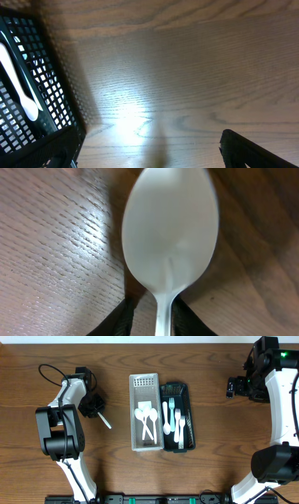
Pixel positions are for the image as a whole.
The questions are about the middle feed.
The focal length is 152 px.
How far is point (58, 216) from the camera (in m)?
0.067
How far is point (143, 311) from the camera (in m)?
0.100
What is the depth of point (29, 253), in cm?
7.7
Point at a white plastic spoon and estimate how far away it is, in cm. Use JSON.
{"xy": [170, 238], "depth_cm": 6.9}
